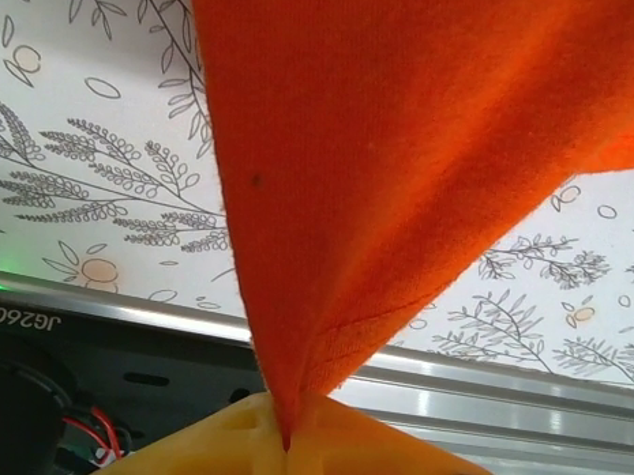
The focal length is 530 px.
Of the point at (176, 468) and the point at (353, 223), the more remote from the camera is the point at (353, 223).
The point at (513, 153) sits 0.116 m from the camera.
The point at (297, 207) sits 0.093 m from the camera.
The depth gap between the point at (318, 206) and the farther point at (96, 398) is 0.094 m.
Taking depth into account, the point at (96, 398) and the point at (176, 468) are 0.138 m apart.
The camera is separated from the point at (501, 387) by 0.233 m.
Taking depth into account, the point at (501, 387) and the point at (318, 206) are 0.173 m apart.
